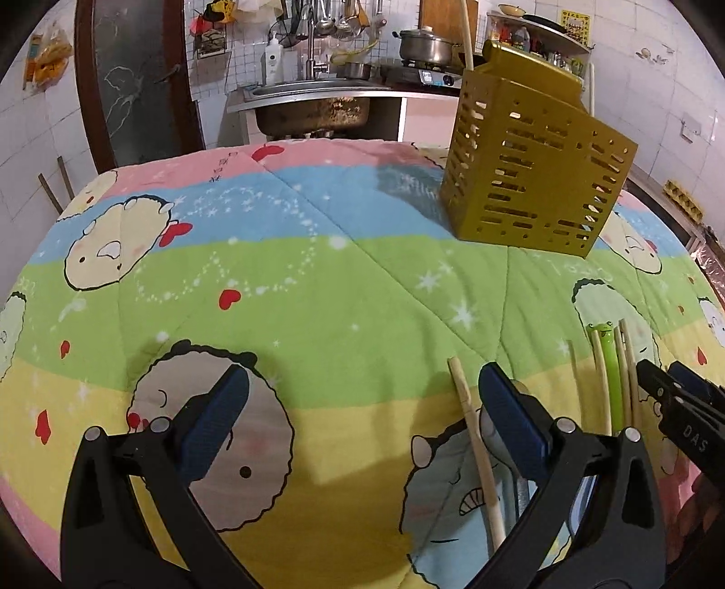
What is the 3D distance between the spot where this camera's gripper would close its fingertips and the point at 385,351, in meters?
0.02

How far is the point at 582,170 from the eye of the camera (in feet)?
0.50

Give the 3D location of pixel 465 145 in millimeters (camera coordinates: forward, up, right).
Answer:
(184, 109, 79)

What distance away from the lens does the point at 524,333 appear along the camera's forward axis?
0.484 ft

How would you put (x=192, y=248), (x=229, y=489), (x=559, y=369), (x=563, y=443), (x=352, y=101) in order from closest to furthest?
(x=563, y=443), (x=229, y=489), (x=559, y=369), (x=192, y=248), (x=352, y=101)

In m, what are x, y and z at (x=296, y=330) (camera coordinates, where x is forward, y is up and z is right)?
(0.145, -0.023, -0.035)

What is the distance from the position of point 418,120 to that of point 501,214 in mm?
989

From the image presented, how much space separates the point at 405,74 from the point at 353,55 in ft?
1.20

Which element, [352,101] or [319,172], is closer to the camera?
[319,172]

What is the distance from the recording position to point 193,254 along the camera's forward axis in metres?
0.18

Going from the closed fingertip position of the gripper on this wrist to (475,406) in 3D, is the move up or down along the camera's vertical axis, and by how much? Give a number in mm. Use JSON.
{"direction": "down", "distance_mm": 22}

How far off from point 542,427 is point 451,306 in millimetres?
102

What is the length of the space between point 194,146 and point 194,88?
317mm

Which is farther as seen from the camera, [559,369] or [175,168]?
[175,168]

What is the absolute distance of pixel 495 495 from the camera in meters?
0.09

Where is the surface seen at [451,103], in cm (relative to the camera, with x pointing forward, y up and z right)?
(95.6, 78.0, 37.5)

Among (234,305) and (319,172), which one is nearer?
(234,305)

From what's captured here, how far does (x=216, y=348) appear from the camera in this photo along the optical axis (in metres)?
0.13

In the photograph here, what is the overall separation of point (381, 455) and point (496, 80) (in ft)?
0.69

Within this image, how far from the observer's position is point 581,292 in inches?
6.78

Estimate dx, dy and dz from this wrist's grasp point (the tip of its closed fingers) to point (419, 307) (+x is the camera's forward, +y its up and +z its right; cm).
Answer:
(2.9, 2.4, 3.4)

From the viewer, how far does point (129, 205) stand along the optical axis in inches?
8.94

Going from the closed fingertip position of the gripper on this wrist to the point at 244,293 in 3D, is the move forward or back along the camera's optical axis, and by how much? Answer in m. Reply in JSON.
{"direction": "forward", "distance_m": 0.028}

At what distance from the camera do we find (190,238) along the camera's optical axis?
0.627ft

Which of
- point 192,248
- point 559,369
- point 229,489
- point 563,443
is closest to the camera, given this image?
point 563,443

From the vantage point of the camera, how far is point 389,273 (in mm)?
176

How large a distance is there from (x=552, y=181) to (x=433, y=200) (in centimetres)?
11.0
